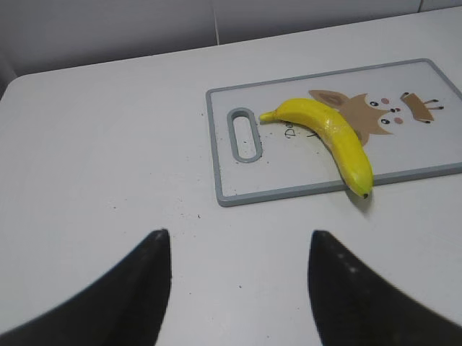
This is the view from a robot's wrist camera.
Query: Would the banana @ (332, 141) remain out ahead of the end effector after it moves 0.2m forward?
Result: Yes
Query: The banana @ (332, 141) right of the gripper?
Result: Yes
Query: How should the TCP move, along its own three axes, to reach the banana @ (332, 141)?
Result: Right by 0.119m, down by 0.058m and forward by 0.322m
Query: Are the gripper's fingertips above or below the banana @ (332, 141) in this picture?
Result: Below
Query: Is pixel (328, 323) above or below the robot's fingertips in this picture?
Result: Below
